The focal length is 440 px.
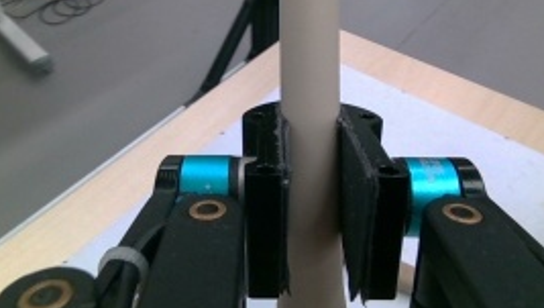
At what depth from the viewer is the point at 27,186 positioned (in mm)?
1221

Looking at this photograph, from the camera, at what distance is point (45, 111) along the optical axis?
142.0cm

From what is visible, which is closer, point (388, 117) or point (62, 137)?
point (388, 117)

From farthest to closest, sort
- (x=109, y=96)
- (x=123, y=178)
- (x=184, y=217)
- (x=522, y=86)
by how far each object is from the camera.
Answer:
(x=522, y=86), (x=109, y=96), (x=123, y=178), (x=184, y=217)

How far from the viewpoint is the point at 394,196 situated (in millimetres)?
73

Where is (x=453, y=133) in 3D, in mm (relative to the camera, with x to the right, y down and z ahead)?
(206, -24, 505)

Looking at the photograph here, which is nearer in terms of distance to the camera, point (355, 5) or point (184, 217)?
point (184, 217)

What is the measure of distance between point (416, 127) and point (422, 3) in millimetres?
1696

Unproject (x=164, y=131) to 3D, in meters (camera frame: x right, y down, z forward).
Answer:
(-0.126, -0.027, 0.513)

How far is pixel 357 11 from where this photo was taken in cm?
191.6

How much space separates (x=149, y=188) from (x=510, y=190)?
36.1 cm

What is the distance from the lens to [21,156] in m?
1.293

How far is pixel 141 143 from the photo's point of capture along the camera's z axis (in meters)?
0.501

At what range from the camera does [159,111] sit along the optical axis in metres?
1.440

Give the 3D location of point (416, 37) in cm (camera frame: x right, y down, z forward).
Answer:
(59.2, -47.7, 178.7)

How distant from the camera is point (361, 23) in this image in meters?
1.858

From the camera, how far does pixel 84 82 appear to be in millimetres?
1518

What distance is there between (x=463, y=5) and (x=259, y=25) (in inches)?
45.84

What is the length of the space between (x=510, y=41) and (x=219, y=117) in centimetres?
169.1

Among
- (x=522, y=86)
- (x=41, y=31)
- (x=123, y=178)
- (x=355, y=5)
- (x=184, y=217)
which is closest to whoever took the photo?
(x=184, y=217)

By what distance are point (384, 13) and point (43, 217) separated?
1.779 meters

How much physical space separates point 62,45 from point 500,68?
1678mm

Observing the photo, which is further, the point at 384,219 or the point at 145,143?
the point at 145,143
